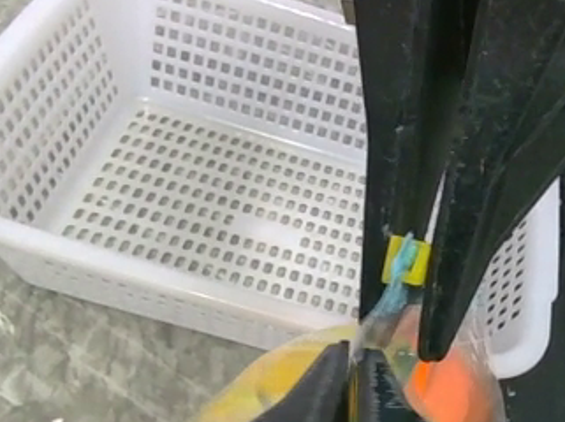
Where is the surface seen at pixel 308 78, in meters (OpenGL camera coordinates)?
(0.022, 0.100, -0.536)

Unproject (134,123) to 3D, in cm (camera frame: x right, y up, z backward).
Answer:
(-11.2, 6.6, -56.3)

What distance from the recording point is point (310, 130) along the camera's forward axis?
1.841ft

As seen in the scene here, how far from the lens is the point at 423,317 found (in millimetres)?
137

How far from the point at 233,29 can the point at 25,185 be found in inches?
7.27

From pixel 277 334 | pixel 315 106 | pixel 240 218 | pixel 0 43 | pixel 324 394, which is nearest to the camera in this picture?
pixel 324 394

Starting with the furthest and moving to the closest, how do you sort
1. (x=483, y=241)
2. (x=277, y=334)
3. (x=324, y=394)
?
(x=277, y=334), (x=483, y=241), (x=324, y=394)

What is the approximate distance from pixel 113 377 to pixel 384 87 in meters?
0.337

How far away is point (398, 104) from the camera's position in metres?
0.130

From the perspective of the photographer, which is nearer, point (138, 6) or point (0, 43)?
point (0, 43)

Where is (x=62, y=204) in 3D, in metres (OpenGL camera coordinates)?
(-0.148, 0.003, -0.499)

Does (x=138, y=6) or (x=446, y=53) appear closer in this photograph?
(x=446, y=53)

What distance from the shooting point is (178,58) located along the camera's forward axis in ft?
1.811

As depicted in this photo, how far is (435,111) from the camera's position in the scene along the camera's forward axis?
0.145 metres

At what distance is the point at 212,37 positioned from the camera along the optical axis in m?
0.536

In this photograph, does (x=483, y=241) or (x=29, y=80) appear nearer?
(x=483, y=241)

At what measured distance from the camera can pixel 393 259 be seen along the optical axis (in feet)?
0.446

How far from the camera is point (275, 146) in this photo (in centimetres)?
56.7

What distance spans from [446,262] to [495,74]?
0.036 metres

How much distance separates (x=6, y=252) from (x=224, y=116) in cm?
21.7

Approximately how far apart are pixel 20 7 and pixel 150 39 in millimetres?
158

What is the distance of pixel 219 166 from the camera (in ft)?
1.787

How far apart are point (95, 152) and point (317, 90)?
170 millimetres
